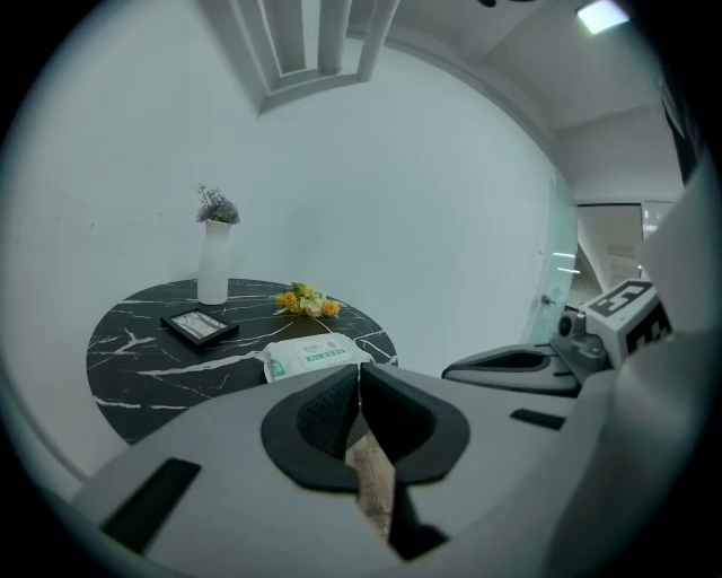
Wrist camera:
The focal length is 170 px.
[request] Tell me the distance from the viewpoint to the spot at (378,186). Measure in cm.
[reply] 79.7 cm.
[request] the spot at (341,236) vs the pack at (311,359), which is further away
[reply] The spot at (341,236).
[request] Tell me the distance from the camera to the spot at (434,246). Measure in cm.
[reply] 90.5 cm.
